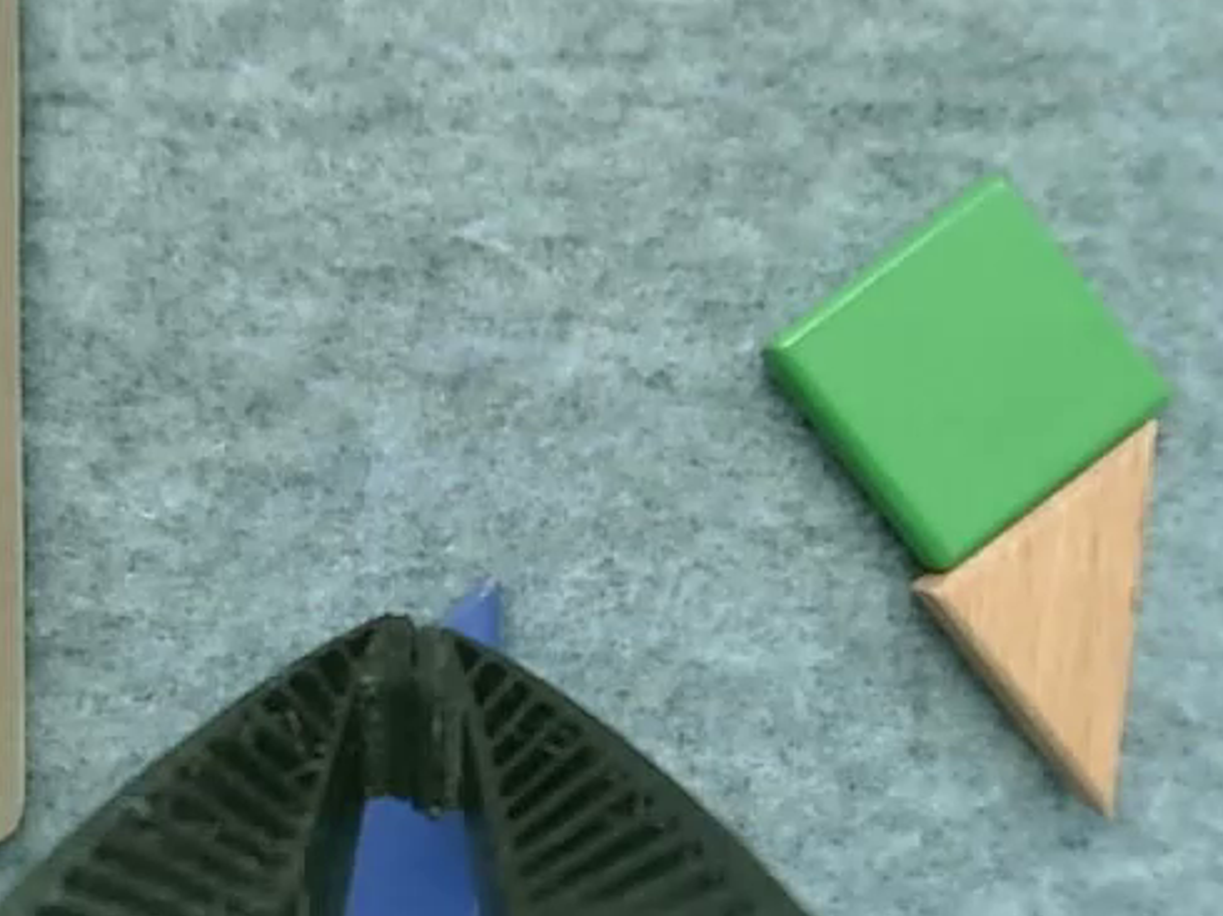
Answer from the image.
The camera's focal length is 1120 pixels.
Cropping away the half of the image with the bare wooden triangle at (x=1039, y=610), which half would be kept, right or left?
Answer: left
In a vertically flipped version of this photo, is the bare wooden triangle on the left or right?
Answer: right
